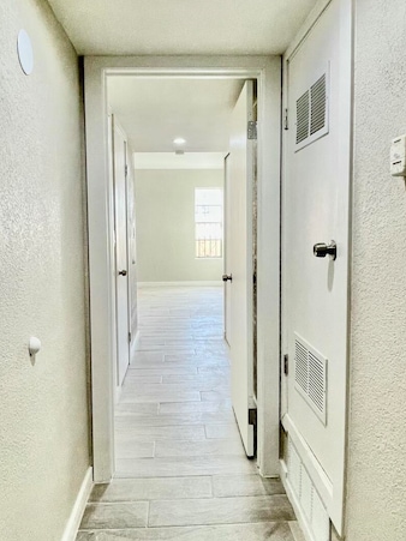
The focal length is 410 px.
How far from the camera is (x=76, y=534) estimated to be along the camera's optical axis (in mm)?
1774

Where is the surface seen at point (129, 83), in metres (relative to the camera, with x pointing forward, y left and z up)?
(2.42, 0.45, 1.15)

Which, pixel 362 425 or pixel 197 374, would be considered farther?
pixel 197 374

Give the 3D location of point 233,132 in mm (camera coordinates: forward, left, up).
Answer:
(2652, -201, 924)

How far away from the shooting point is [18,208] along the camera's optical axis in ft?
3.85

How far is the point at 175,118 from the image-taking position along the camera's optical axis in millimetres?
3313

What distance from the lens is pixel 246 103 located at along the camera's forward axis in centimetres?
217

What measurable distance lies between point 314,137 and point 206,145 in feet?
10.5

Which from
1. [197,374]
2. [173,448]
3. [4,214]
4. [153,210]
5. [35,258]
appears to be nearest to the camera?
[4,214]

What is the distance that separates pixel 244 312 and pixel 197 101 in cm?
155

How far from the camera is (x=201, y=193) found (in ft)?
25.2

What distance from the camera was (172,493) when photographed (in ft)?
6.70

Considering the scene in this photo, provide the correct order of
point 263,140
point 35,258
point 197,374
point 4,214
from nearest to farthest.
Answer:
point 4,214, point 35,258, point 263,140, point 197,374

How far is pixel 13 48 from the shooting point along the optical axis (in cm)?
112

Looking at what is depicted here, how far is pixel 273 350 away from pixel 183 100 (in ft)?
5.98

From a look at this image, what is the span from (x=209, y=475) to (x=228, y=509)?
26 cm

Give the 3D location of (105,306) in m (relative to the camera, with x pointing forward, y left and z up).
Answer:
(2.06, 0.49, -0.17)

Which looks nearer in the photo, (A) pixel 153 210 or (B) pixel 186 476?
(B) pixel 186 476

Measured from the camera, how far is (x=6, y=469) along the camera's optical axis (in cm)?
109

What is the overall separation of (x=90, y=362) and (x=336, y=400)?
123 cm

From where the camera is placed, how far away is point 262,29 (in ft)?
5.53

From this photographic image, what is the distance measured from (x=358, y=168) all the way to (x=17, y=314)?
108 centimetres

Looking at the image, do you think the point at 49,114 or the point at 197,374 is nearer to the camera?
the point at 49,114
